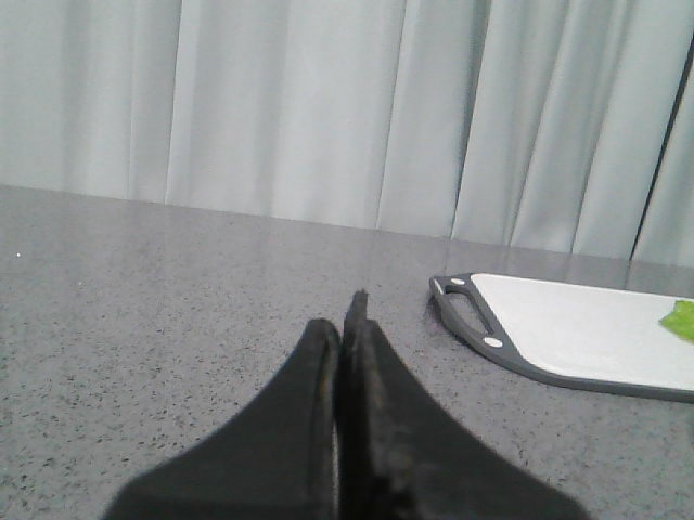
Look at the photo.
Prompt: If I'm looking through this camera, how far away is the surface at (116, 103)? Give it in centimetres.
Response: 74.8

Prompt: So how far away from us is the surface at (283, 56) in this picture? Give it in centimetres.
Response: 73.7

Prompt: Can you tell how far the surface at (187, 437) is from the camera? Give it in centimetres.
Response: 28.2

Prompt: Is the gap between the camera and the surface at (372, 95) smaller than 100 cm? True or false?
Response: true

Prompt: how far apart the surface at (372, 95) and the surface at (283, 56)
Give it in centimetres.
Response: 13.4

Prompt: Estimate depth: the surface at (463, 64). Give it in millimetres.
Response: 745

